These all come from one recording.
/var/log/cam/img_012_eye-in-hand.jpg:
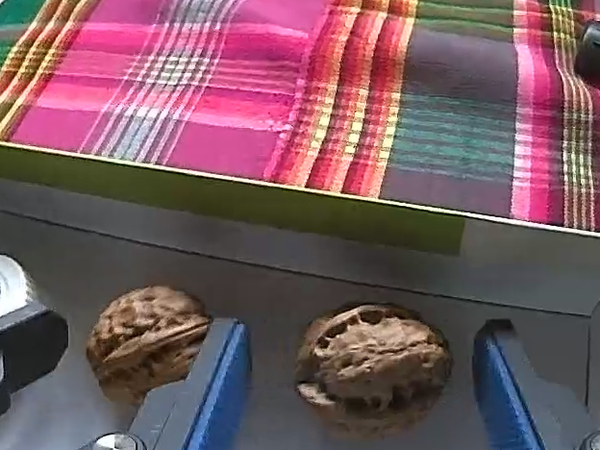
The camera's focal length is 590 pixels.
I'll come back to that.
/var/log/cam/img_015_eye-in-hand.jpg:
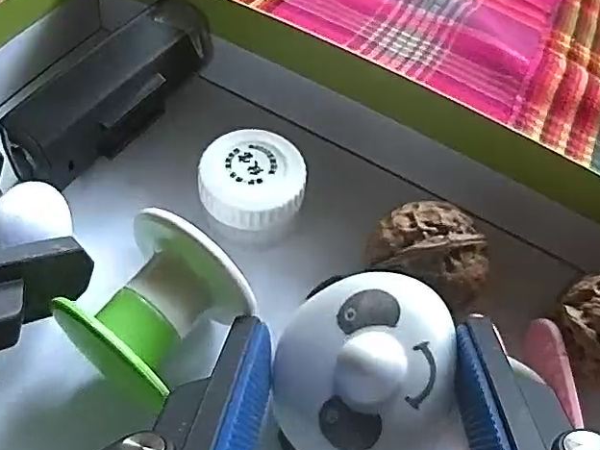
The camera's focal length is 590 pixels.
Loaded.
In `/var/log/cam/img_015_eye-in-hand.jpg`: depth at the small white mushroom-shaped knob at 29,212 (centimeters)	11.9
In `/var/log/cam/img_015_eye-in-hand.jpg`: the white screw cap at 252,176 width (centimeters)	2.6
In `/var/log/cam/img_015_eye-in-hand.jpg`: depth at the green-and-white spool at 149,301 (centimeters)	11.2
